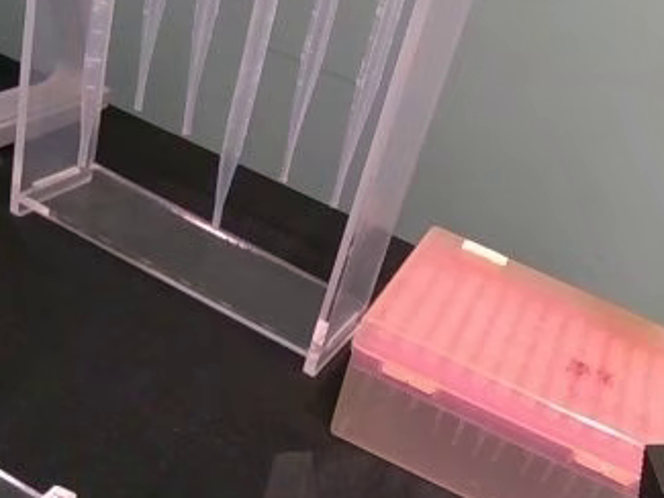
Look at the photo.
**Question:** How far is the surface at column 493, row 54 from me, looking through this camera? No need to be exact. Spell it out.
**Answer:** Sixty-four centimetres

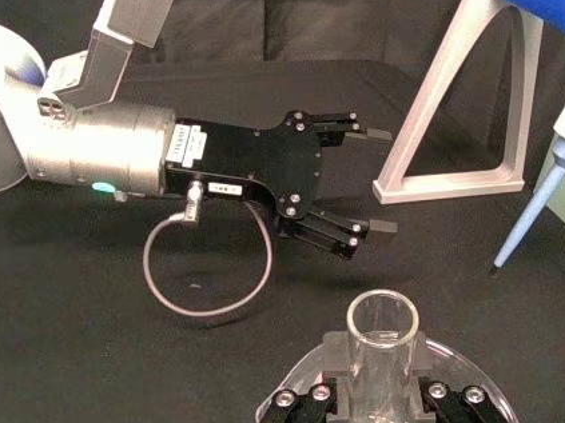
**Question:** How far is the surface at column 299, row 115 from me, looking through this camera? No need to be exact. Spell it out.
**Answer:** Thirty-seven centimetres

